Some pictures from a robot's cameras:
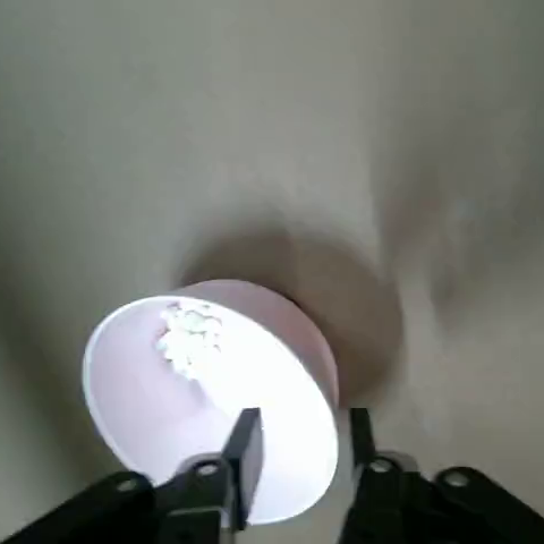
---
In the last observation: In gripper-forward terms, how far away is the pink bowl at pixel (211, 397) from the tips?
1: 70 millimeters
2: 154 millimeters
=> 1
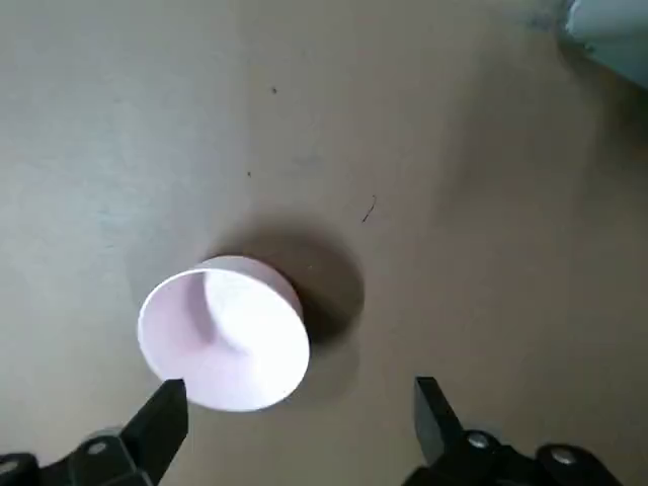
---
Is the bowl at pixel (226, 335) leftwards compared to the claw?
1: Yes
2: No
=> 1
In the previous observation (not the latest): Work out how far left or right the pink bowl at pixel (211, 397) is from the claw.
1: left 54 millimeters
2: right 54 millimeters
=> 1
